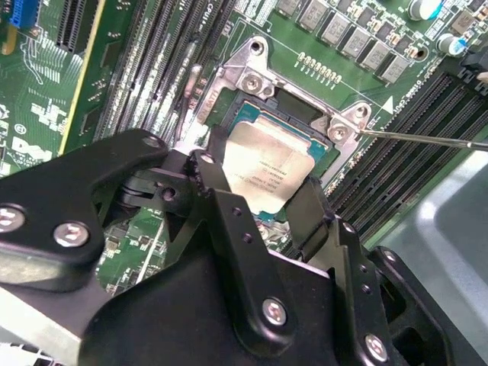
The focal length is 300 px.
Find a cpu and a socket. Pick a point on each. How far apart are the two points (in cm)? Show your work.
Cpu: pixel (271, 160), depth ≈ 14.6 cm
Socket: pixel (247, 75), depth ≈ 13.0 cm
Offset in the image plane ≈ 3.7 cm
Depth offset = 14.6 − 13.0 = 1.6 cm
Straight-line distance = √(offset in the image plane² + depth offset²) = √(3.7² + 1.6²) = 4.0 cm
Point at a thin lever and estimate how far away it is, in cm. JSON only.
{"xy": [427, 138], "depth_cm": 10.9}
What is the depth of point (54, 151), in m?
0.155
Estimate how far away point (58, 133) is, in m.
0.149
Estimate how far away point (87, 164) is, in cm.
8.1
